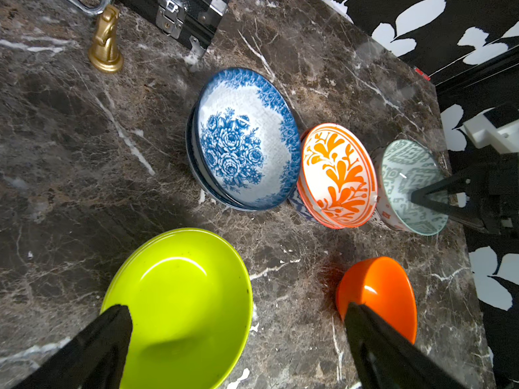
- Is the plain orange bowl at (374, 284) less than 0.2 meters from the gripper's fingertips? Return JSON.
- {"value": false}
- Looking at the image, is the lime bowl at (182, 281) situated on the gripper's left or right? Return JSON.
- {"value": "left"}
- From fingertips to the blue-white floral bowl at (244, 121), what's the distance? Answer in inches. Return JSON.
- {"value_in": 7}
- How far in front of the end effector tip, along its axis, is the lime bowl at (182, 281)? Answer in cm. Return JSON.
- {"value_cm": 9}
